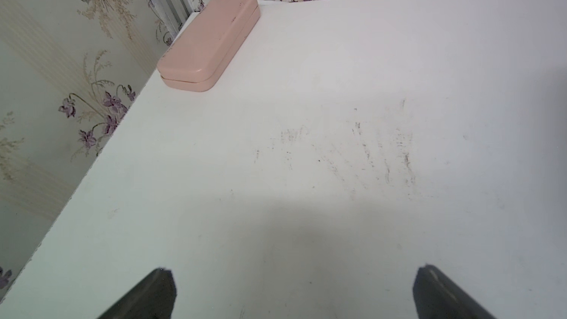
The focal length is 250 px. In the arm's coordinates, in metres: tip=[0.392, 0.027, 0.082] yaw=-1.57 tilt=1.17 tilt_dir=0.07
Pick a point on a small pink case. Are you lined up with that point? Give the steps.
Small pink case: pixel (192, 65)
Going straight down, the gripper lands at: (316, 309)
Error right in the picture ~ -0.123 m
Error up in the picture ~ 0.213 m
Picture right, in the arm's axes = (cos(yaw), sin(yaw)) = (cos(-1.57), sin(-1.57)) = (0.001, -1.000)
Picture up, in the arm's axes = (-sin(yaw), cos(yaw)) = (1.000, 0.001)
Move = error right * picture right + error up * picture up = -0.123 * (0.001, -1.000) + 0.213 * (1.000, 0.001) = (0.213, 0.123) m
Goal = tip + move = (0.392, 0.027) + (0.213, 0.123) = (0.605, 0.150) m
Length of the move = sqrt(0.213**2 + 0.123**2) = 0.246 m
Lined up (within 0.02 m)? 0.246 >= 0.02, so no
